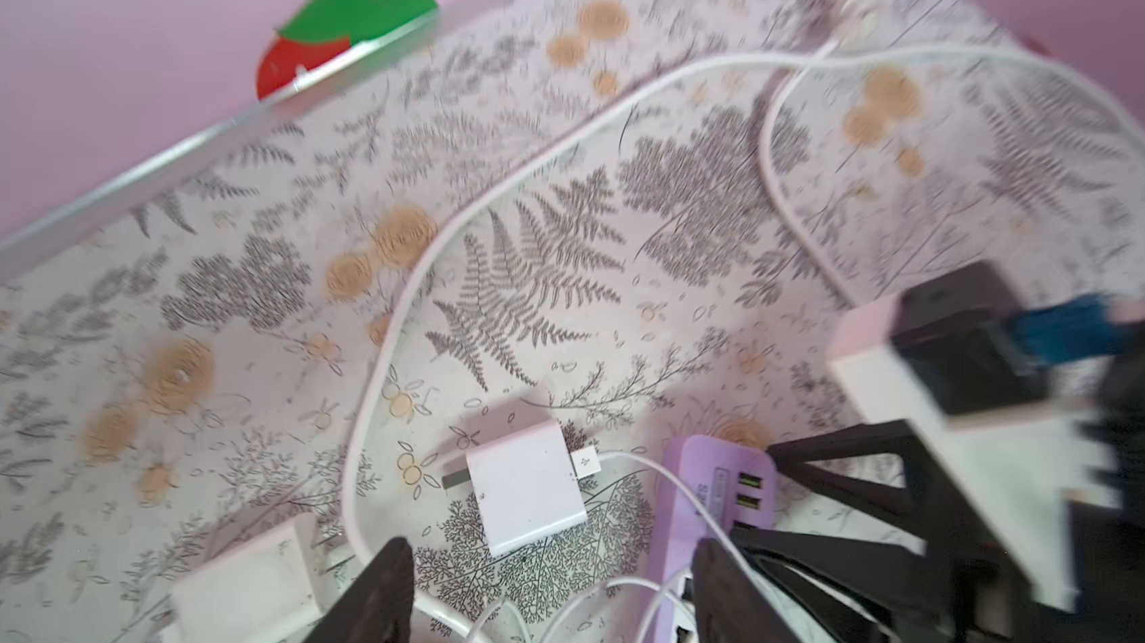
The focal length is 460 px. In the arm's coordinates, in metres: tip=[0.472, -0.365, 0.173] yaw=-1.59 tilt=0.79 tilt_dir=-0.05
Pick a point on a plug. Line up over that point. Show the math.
Plug: at (525, 487)
Where the gripper would land: (545, 505)
Offset right in the image ≈ -0.010 m
Offset up in the image ≈ 0.008 m
Image right, in the arm's axes = (cos(yaw), sin(yaw)) = (cos(-1.59), sin(-1.59)) = (-0.019, -1.000)
Image up, in the arm's axes = (-sin(yaw), cos(yaw)) = (1.000, -0.019)
Move = offset right · image right + offset up · image up = -0.010 · (-0.019, -1.000) + 0.008 · (1.000, -0.019) = (0.008, 0.010) m
New position = tip + move = (0.472, -0.365) + (0.008, 0.010) = (0.480, -0.355) m
Distance to move = √(0.008² + 0.010²) = 0.013 m
Lined up already (within 0.02 m)? 0.013 < 0.02, so yes
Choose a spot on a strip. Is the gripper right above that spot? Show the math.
Strip: at (715, 487)
Where the gripper would land: (545, 505)
Offset right in the image ≈ 0.085 m
Offset up in the image ≈ 0.008 m
Image right, in the arm's axes = (cos(yaw), sin(yaw)) = (cos(-1.59), sin(-1.59)) = (-0.019, -1.000)
Image up, in the arm's axes = (-sin(yaw), cos(yaw)) = (1.000, -0.019)
Move = offset right · image right + offset up · image up = 0.085 · (-0.019, -1.000) + 0.008 · (1.000, -0.019) = (0.006, -0.085) m
New position = tip + move = (0.472, -0.365) + (0.006, -0.085) = (0.478, -0.450) m
Distance to move = √(0.006² + (-0.085)²) = 0.085 m
Lined up (within 0.02 m)? 0.085 ≥ 0.02, so no
